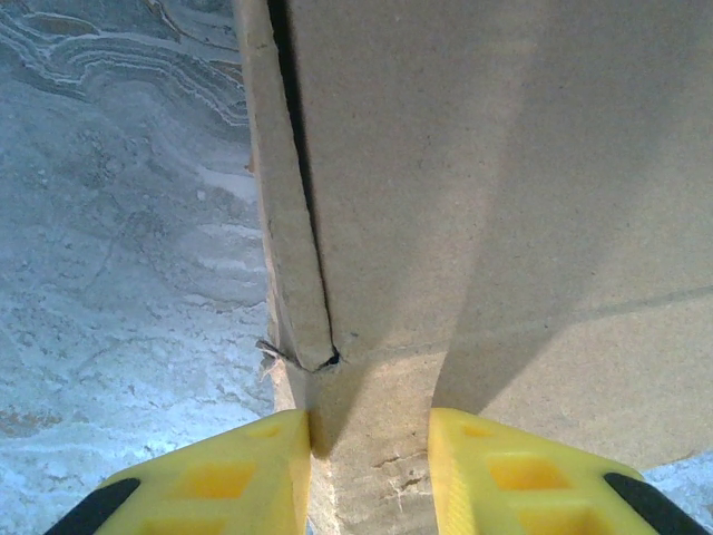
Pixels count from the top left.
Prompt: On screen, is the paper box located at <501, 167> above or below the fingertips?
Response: In the picture, the paper box located at <501, 167> is above the fingertips.

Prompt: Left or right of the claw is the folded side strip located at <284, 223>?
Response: Left, judging by the image.

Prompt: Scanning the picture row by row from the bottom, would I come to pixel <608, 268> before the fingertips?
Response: No.

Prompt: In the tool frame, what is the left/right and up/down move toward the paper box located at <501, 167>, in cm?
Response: It's 2.5 cm to the right and 5.3 cm up in the gripper's frame.

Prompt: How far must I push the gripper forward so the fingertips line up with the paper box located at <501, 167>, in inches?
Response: 0.6 in or so.

